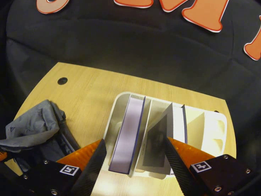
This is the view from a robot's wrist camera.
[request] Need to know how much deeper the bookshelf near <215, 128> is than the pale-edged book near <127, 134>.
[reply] 8.6 cm, approximately.
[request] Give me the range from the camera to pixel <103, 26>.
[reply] 32.3 cm or so.
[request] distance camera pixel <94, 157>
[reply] Roughly 10.1 cm.
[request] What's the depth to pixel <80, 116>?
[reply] Estimated at 39.0 cm.
